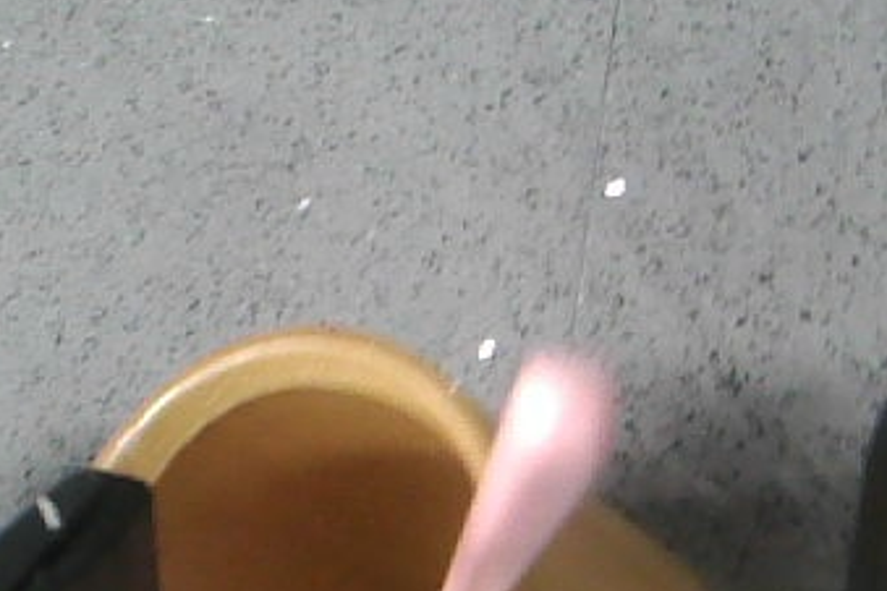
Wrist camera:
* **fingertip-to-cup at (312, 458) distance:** 5 in
